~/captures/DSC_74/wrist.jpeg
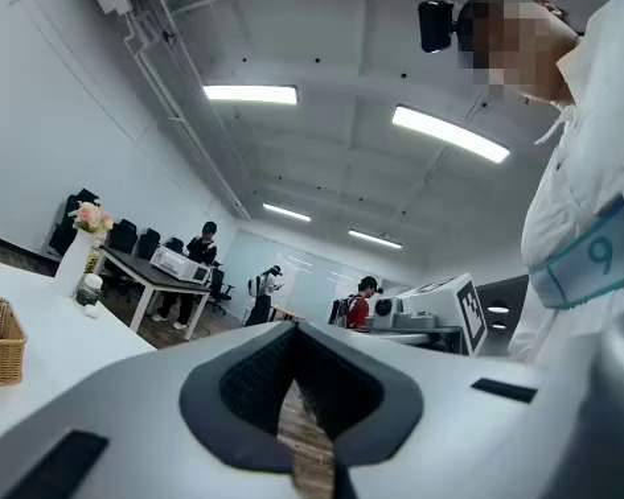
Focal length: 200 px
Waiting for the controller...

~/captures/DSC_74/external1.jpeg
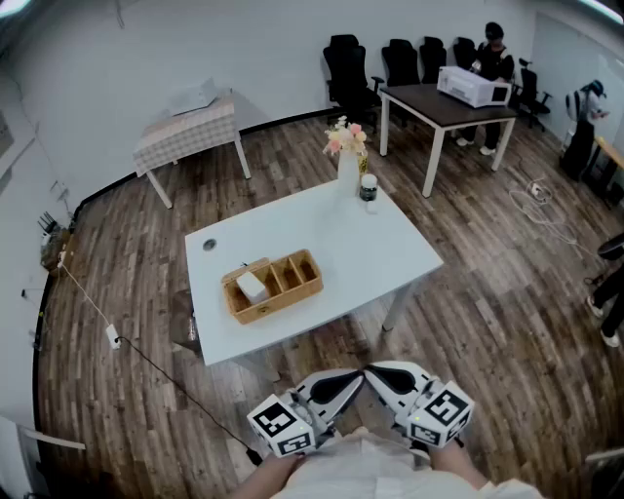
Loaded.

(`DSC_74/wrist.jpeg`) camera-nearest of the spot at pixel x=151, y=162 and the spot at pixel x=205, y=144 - the spot at pixel x=151, y=162
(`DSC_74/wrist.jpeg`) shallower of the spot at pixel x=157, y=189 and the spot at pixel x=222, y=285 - the spot at pixel x=157, y=189
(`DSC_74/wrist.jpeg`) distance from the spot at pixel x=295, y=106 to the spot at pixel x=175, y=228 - 10.8 feet
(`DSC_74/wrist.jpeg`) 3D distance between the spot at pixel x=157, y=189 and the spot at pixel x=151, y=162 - 1.7 feet
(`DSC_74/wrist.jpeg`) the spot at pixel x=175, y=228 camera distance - 11.6 feet
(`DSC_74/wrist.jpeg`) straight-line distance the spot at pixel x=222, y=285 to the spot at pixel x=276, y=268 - 6.5 feet
